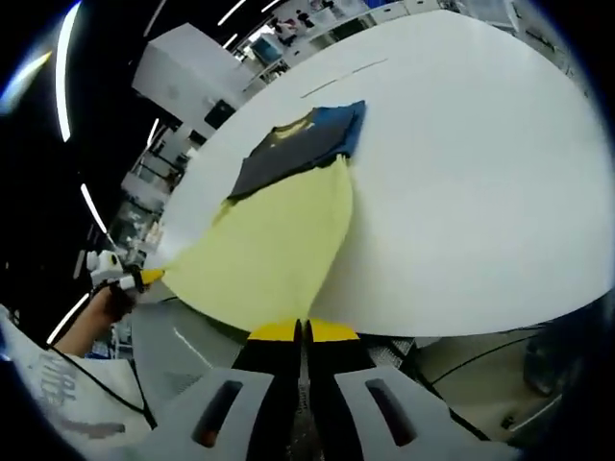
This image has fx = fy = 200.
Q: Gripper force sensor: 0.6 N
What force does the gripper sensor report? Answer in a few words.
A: 0.6 N
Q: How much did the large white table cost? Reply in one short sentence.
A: The photo can't tell me what the table cost.
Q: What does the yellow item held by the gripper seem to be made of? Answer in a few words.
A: Soft fabric
Q: between the spot at pixel (x=139, y=214) and the spot at pixel (x=299, y=268) which is further from camera
Tell me briefly.
A: the spot at pixel (x=139, y=214)
Q: closest to cam between the spot at pixel (x=443, y=131) and the spot at pixel (x=247, y=118)? Tell me briefly.
A: the spot at pixel (x=443, y=131)
Q: Please determine how far apart the spot at pixel (x=336, y=239) and the yellow cloth at (x=279, y=245) are. Measure in m. Tell me briefly.
A: Around 0.069 m.
Q: What's the distance to the yellow cloth at (x=279, y=245) from the camera position? Measure in m. Tell me briefly.
A: About 0.233 m.
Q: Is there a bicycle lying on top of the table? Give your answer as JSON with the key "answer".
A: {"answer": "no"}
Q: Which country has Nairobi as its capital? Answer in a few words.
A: Kenya
